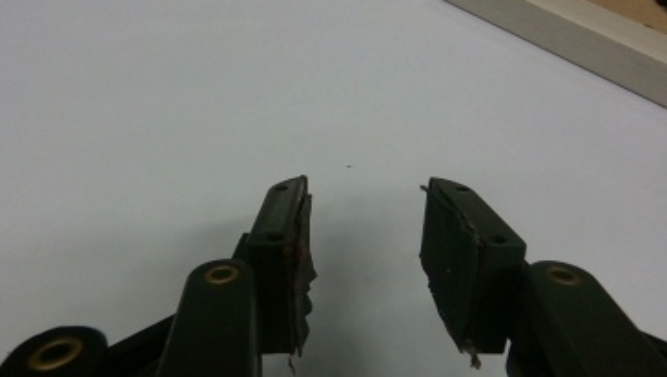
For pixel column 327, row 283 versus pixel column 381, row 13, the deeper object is pixel column 381, row 13.
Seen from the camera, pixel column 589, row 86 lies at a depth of 20cm.
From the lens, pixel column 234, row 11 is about 21cm away.
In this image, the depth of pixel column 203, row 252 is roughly 14cm.
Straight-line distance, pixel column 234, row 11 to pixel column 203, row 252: 14cm.
